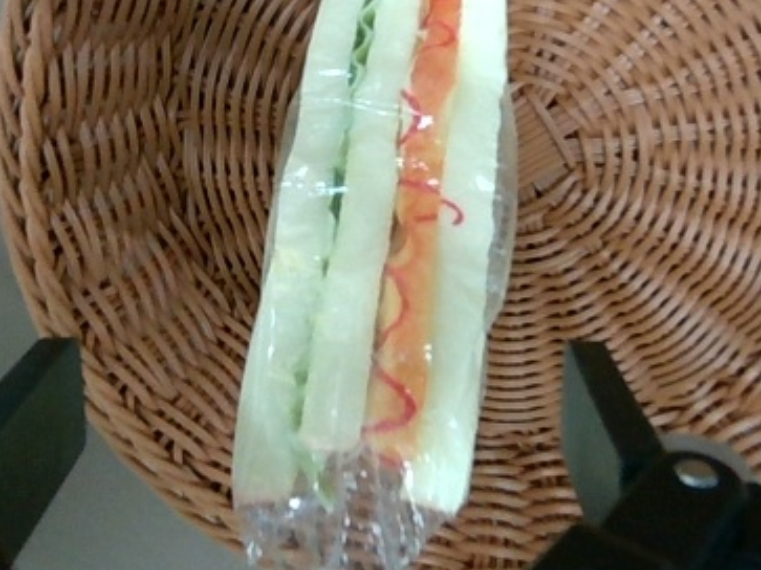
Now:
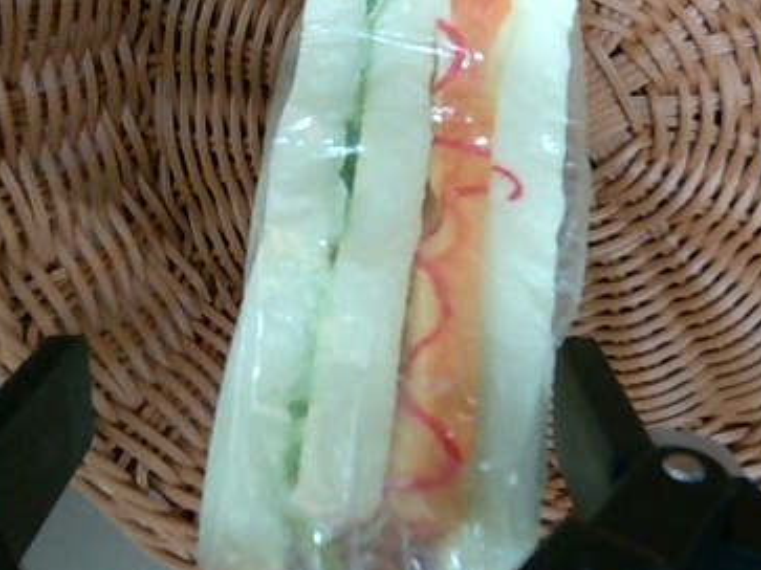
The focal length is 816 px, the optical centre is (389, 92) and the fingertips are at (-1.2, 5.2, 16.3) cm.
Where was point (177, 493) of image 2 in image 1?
[205, 468]
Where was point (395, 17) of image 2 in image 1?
[369, 89]
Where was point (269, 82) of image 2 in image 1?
[275, 132]
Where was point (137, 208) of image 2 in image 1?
[169, 236]
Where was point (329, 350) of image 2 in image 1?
[322, 333]
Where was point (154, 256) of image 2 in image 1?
[183, 275]
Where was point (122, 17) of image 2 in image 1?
[157, 82]
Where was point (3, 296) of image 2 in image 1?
[67, 308]
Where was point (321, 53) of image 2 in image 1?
[315, 117]
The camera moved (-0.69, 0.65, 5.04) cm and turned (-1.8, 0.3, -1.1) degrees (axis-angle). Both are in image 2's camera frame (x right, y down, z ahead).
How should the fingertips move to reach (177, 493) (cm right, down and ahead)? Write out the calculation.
Same point in image 1: (205, 468)
Lens distortion: small
Corrected for the turn = (205, 468) rotated by (1.8, -0.3, 1.1) degrees = (196, 434)
Parallax in y = 434 − 493 = -59 px
Pixels from centre = 434 − 92 = 342 px
Depth = (focal length × move down − pixels from centre × move ahead) / parallax = (816 × 0.65 − 342 × 5.04) / (-59) = (530.4 − 1723.68) / (-59) = -1193.28 / (-59) = 20.2 cm
Right of the camera = (x − centre x) × depth / focal length = (177 − 389) × 20.2 / 816 = -5.2 cm
Down from the camera = (y − centre y) × depth / focal length = (493 − 92) × 20.2 / 816 = 9.9 cm
From the fingertips = (right, down, depth) − fingertips = (-5.2, 9.9, 20.2) − (-1.2, 5.2, 16.3) = (-4.0, 4.7, 3.9) cm
Would the fingertips close on that exact spot? no
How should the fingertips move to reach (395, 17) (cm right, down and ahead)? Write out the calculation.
Same point in image 1: (369, 89)
Lens distortion: small
Corrected for the turn = (369, 89) rotated by (1.8, -0.3, 1.1) degrees = (365, 63)
Parallax in y = 63 − 17 = 46 px
Pixels from centre = 63 − 92 = -29 px
Depth = (focal length × move down − pixels from centre × move ahead) / parallax = (816 × 0.65 − (-29) × 5.04) / 46 = (530.4 − (-146.16)) / 46 = 676.56 / 46 = 14.7 cm
Right of the camera = (x − centre x) × depth / focal length = (395 − 389) × 14.7 / 816 = 0.1 cm
Down from the camera = (y − centre y) × depth / focal length = (17 − 92) × 14.7 / 816 = -1.4 cm
From the fingertips = (right, down, depth) − fingertips = (0.1, -1.4, 14.7) − (-1.2, 5.2, 16.3) = (1.3, -6.6, -1.6) cm
Would the fingertips close on that exact spot? no
